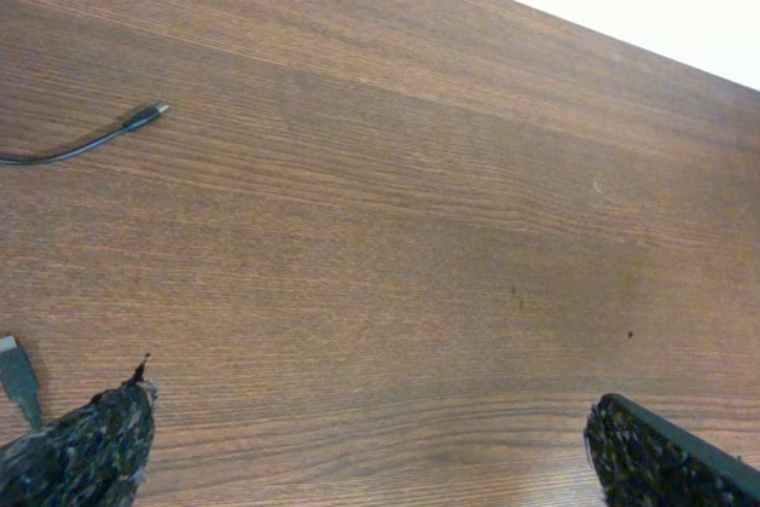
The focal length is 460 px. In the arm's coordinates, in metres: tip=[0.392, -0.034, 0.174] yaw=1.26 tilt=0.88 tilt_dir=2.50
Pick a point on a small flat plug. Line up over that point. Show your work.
Small flat plug: at (14, 372)
Where the gripper would land: (255, 420)
Error right in the picture ≈ -0.116 m
Error up in the picture ≈ 0.019 m
Picture right, in the arm's axes = (cos(yaw), sin(yaw)) = (cos(1.26), sin(1.26)) = (0.306, 0.952)
Picture up, in the arm's axes = (-sin(yaw), cos(yaw)) = (-0.952, 0.306)
Move = error right × picture right + error up × picture up = -0.116 × (0.306, 0.952) + 0.019 × (-0.952, 0.306) = (-0.054, -0.105) m
Target = tip + move = (0.392, -0.034) + (-0.054, -0.105) = (0.338, -0.139) m
Distance to move = √((-0.054)² + (-0.105)²) = 0.118 m
Lined up already (within 0.02 m)? 0.118 ≥ 0.02, so no
